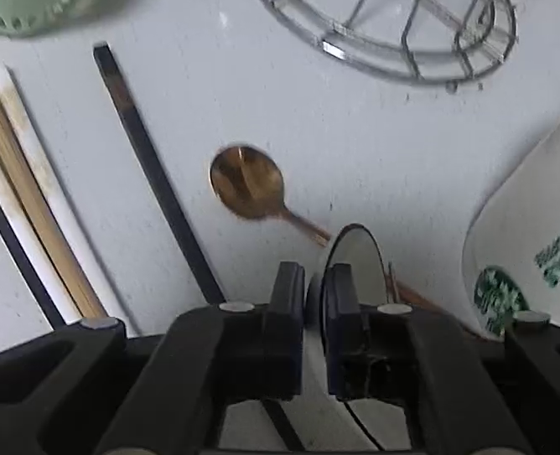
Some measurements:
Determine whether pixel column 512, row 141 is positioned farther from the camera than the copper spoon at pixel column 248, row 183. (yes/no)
yes
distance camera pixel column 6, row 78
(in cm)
About 24 centimeters.
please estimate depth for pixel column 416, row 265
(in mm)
It's roughly 252 millimeters from the lens.
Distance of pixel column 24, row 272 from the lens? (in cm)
It's roughly 21 centimeters from the lens.
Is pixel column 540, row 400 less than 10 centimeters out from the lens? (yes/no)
yes
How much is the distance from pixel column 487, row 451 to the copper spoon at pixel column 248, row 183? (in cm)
19 centimeters
